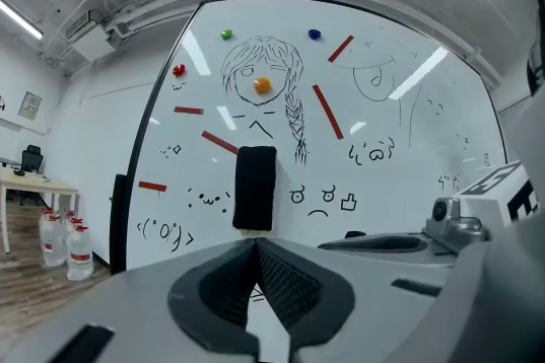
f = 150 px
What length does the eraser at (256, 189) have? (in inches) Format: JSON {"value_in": 4.4}
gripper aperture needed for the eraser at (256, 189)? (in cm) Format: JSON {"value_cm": 5.3}
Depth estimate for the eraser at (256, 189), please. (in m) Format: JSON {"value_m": 0.195}
